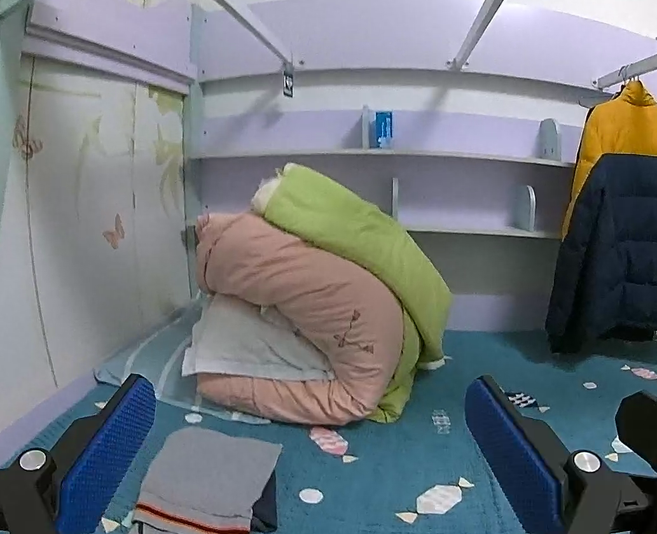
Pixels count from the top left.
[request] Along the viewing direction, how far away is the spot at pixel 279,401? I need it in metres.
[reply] Looking through the camera, the spot at pixel 279,401 is about 0.828 m away.
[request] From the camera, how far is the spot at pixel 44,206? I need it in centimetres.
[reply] The spot at pixel 44,206 appears at a camera distance of 70.9 cm.
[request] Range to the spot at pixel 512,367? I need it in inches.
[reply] The camera sees the spot at pixel 512,367 at a depth of 42.7 in.
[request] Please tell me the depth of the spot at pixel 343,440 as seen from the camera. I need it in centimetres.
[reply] The camera is separated from the spot at pixel 343,440 by 79.6 cm.
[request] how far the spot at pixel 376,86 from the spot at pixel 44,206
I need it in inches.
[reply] Measured point to point, the spot at pixel 376,86 and the spot at pixel 44,206 are 43.3 in apart.
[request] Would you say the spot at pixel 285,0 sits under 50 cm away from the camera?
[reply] Nope
